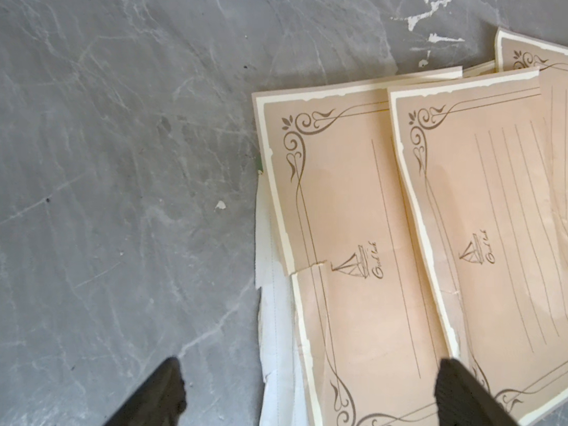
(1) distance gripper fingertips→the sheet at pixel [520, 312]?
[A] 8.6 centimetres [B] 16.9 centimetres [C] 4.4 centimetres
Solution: B
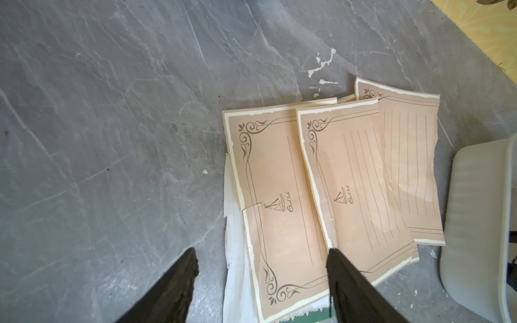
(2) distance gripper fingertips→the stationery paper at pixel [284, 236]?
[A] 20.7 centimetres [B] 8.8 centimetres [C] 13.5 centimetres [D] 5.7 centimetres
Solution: B
